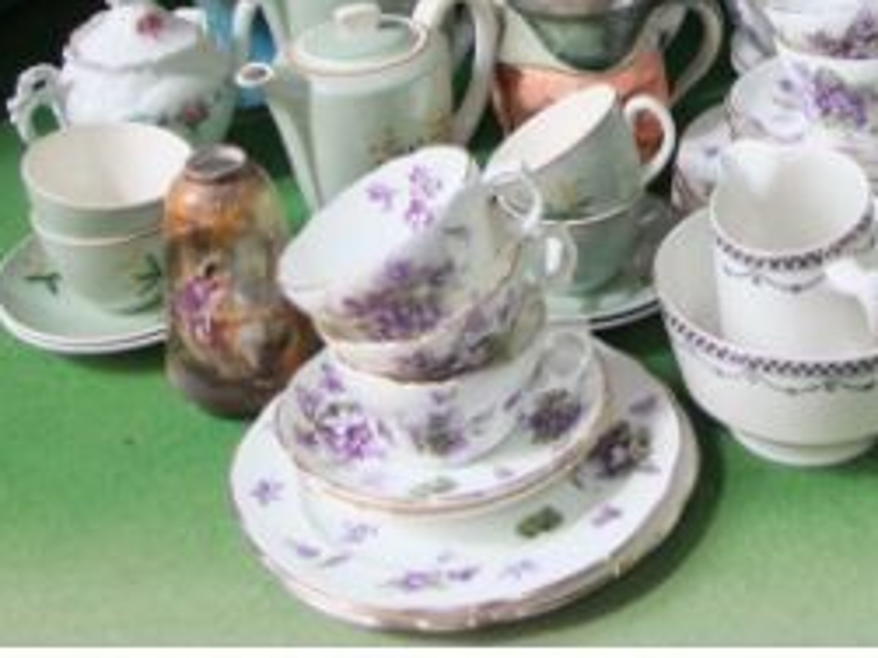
From the image, estimate how long the saucer near (487, 540) really is. Answer: about 0.158 m
Please, the length of the floral patterned teacup near (452, 400)? Answer: about 0.107 m
